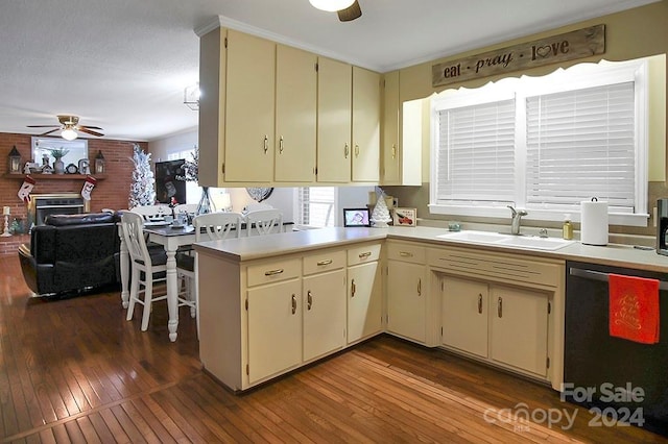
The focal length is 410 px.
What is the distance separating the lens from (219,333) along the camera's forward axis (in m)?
2.62

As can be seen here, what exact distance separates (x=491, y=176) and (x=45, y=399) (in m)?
3.49

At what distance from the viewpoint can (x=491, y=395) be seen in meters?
2.50

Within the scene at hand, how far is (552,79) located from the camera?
2967 millimetres

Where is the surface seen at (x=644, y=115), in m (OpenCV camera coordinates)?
(1.95, -0.67, 2.57)

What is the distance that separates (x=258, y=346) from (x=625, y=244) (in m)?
2.43

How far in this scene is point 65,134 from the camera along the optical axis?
616cm

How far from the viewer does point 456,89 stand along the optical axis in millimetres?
3238

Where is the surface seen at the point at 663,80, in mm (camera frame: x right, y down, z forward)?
(2019, -867, 2512)

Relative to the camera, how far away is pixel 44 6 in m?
2.44

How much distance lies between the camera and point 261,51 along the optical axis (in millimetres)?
2842

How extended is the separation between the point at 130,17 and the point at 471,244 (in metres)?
2.67

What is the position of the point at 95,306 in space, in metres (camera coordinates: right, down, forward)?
(-2.55, 0.91, 4.38)

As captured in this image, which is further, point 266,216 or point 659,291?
point 266,216

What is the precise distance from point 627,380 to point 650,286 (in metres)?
0.54

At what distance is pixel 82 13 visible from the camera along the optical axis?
8.33ft

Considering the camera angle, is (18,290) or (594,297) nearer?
(594,297)

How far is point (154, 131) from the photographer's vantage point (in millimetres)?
8281

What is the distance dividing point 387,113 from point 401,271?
4.91 ft

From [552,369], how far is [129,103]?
5.53m

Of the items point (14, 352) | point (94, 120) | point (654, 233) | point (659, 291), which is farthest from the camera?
point (94, 120)

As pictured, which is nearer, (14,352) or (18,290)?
(14,352)

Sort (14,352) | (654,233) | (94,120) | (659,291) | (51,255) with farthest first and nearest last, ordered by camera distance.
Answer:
1. (94,120)
2. (51,255)
3. (14,352)
4. (654,233)
5. (659,291)
